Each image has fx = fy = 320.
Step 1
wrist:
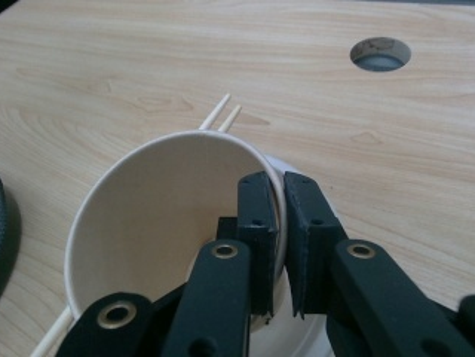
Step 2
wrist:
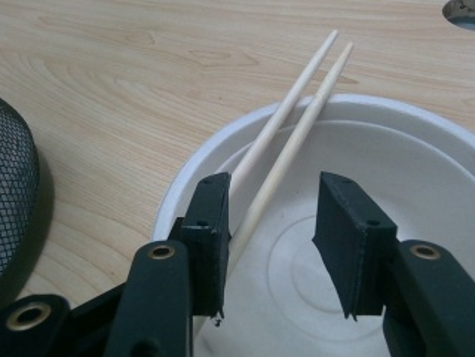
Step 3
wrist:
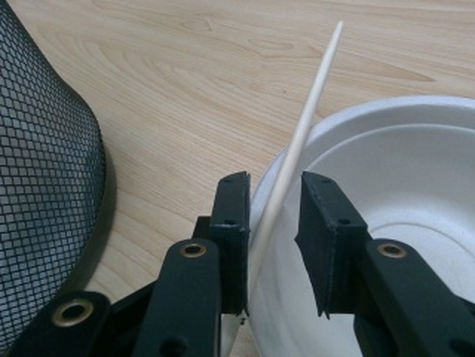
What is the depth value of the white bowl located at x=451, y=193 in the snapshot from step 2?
4.9 in
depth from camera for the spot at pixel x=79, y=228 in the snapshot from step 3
6.2 in
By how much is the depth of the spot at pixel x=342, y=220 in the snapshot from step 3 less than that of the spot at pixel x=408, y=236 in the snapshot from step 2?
2.7 in
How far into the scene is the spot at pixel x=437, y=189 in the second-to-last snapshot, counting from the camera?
5.1 in
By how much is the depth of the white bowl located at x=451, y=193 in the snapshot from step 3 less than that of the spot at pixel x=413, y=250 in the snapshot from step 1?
1.4 in
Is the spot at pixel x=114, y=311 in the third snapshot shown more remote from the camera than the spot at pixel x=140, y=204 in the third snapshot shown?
No
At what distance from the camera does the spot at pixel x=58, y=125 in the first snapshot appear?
12.2 in
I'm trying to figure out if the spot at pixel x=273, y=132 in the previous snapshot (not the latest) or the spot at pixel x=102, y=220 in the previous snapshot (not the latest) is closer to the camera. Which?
The spot at pixel x=273, y=132 in the previous snapshot (not the latest)
